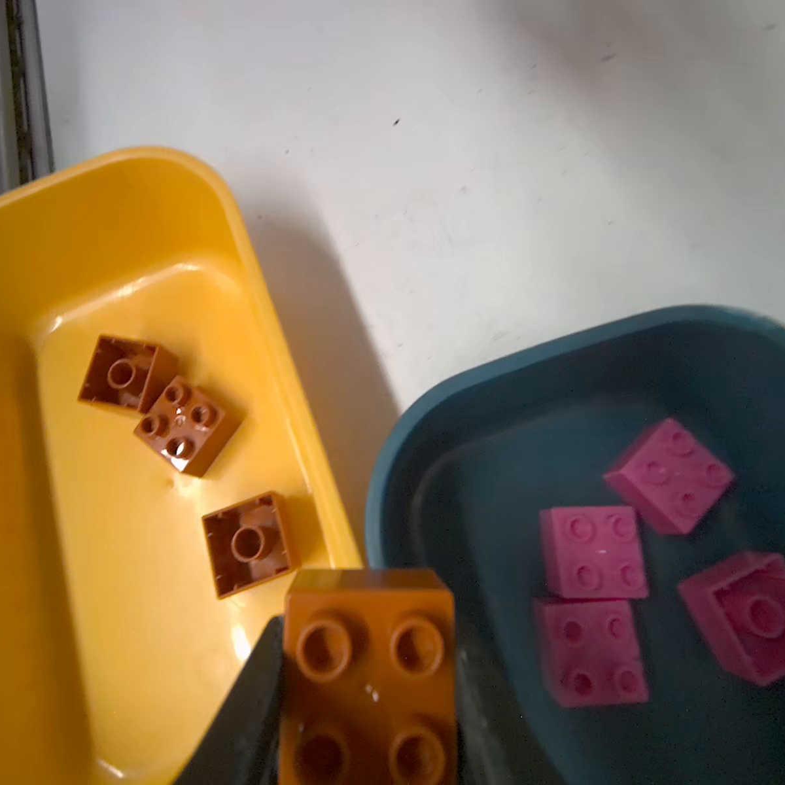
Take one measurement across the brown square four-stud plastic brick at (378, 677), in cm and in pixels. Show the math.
Real size ≈ 2.9 cm
Opposite edges: (285, 677), (454, 677)
Size in the image = 454 - 285 = 169 px
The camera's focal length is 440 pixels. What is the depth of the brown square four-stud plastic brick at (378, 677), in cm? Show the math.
Distance from the camera = focal length · real size / size in the image = 440 · 2.9 / 169 = 7.6 cm
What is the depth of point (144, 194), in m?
0.201
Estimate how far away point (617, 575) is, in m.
0.166
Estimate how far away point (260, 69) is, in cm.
28.3
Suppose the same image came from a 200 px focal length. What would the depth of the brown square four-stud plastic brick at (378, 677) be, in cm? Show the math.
Distance from the camera = focal length · real size / size in the image = 200 · 2.9 / 169 = 3.4 cm
